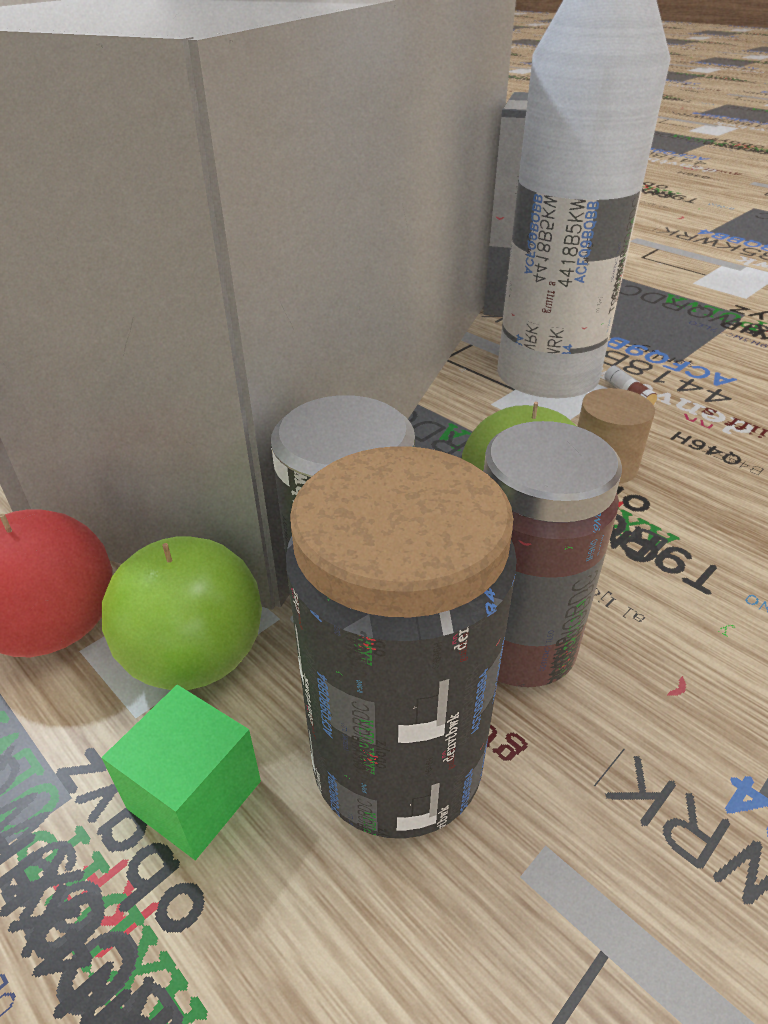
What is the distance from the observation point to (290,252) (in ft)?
1.019

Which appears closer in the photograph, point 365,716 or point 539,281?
point 365,716

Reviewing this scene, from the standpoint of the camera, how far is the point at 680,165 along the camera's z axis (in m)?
1.137

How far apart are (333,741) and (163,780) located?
0.071 meters

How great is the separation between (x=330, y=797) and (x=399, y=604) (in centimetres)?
13.3

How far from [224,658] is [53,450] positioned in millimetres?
157

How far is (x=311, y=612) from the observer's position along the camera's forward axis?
0.216 meters

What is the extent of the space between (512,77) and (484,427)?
71.44 inches

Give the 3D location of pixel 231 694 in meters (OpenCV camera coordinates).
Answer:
(-0.077, 0.092, 0.350)

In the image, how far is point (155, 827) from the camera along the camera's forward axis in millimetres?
294

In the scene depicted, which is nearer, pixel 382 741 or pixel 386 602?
pixel 386 602

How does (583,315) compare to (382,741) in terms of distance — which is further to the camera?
(583,315)

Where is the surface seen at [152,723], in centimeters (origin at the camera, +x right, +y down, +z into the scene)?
(-9.7, 8.9, 28.9)

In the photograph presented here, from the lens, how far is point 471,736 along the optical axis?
0.845 feet

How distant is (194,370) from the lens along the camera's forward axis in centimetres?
30.4

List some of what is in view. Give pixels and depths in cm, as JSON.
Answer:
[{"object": "cylinder", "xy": [619, 424], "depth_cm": 45.1}, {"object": "jar", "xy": [400, 631], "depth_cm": 20.7}]

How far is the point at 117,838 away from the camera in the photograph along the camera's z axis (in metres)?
0.294

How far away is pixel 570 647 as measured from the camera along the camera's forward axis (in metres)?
0.335
